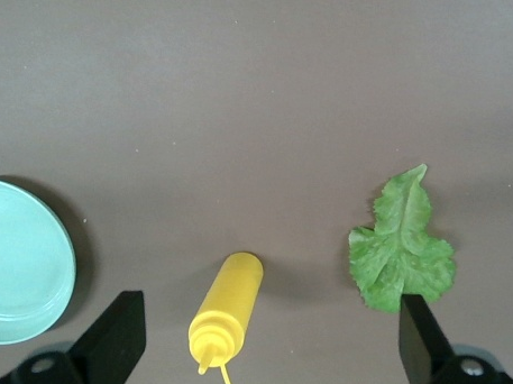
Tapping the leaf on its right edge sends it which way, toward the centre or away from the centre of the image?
toward the centre
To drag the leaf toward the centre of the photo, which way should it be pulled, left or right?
left
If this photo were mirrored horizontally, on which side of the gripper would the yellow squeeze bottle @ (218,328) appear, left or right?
right
